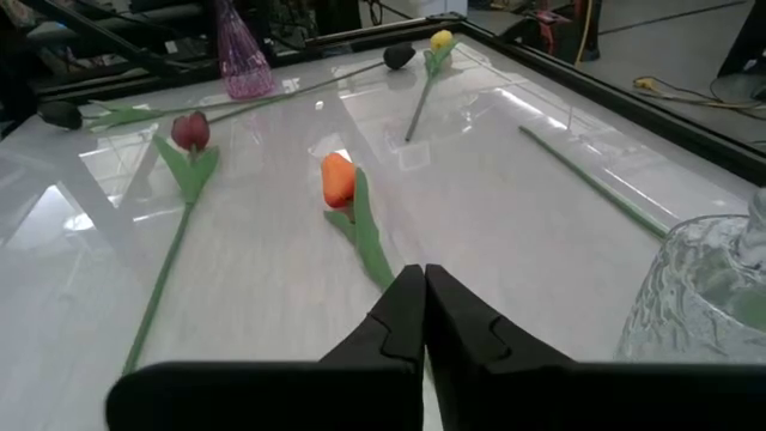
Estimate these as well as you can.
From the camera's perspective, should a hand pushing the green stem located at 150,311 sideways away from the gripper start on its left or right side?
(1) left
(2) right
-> 2
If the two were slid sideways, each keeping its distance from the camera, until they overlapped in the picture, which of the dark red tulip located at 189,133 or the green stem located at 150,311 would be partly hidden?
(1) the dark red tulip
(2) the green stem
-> 1
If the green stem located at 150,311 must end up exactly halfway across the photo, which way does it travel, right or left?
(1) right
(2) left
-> 1
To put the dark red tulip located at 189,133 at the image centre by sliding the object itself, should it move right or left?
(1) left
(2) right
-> 2
